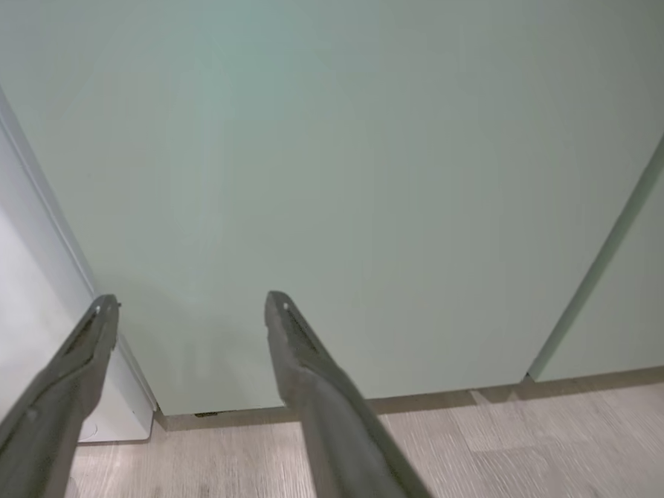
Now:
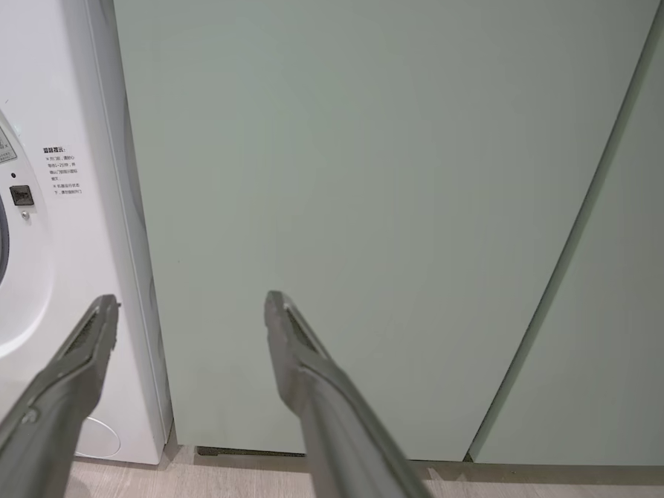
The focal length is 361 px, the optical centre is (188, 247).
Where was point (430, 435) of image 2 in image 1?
[481, 360]
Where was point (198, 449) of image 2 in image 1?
[194, 414]
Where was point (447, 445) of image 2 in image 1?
[501, 370]
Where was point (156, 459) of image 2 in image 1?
[145, 433]
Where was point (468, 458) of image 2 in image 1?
[528, 378]
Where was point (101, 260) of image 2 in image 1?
out of view
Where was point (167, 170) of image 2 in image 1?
[21, 9]
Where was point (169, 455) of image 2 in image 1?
[161, 424]
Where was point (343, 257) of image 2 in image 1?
[351, 123]
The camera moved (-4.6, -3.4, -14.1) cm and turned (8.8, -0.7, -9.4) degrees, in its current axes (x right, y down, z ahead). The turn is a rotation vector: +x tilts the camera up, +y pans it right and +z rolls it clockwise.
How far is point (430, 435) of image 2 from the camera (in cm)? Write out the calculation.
In image 1: (481, 360)
Lens distortion: too large to triangulate
Depth ≈ 47.6 cm
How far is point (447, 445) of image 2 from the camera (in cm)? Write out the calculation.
In image 1: (501, 370)
Lens distortion: too large to triangulate
Depth ≈ 48.1 cm
